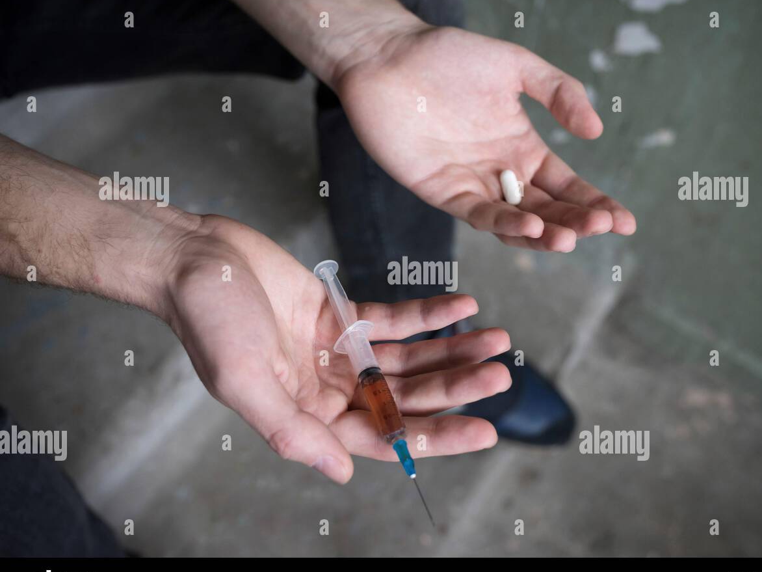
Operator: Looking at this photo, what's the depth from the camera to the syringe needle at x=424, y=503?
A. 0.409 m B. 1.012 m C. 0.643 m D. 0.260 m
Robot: A
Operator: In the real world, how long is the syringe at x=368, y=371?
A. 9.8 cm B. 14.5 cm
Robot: B
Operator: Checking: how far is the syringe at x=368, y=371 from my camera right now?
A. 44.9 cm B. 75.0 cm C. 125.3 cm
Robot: A
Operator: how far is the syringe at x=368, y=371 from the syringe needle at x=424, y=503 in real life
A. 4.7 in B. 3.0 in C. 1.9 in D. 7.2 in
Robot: B
